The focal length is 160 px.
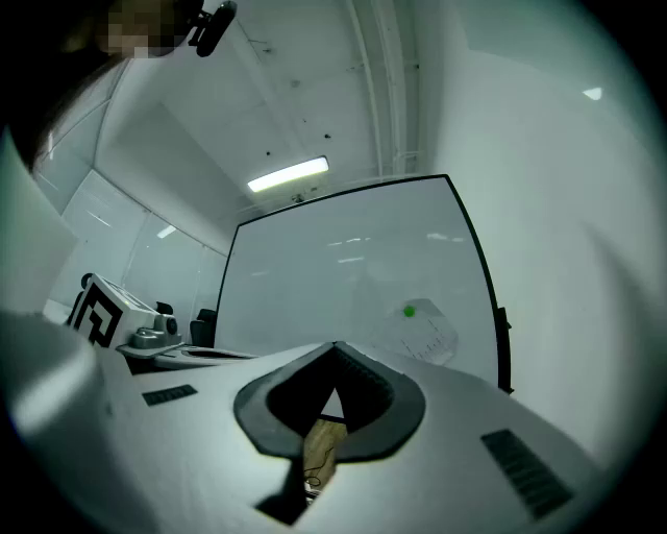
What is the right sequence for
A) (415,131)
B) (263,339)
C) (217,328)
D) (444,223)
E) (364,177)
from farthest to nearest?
(364,177)
(415,131)
(217,328)
(263,339)
(444,223)

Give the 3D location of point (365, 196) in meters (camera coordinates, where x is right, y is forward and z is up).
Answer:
(0.133, 0.652, 0.302)

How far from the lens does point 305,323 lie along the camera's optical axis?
0.531m

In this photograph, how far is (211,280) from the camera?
2.639 m

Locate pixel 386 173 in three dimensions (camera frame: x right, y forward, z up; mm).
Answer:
(894, 2459, 1604)

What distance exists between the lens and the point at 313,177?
2737 mm

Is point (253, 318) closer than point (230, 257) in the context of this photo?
Yes

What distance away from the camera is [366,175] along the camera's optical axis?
8.721 feet

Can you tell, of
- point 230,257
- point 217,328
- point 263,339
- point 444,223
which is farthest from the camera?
point 230,257

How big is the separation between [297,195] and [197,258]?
230.8 centimetres

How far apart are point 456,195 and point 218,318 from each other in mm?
1252

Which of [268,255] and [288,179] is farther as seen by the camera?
[288,179]

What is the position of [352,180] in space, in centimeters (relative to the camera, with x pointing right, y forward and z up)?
(33.5, 275.3, 159.2)

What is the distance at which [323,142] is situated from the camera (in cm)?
208.9

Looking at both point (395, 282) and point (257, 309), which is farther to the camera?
point (257, 309)

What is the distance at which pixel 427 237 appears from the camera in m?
0.496

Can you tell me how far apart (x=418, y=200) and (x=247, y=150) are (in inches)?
114.42

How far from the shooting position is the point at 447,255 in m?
0.452

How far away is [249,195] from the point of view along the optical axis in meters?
3.055

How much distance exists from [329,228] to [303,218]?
166mm

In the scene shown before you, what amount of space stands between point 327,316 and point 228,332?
1.721 feet

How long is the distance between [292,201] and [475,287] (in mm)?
3499

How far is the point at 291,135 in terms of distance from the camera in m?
1.949
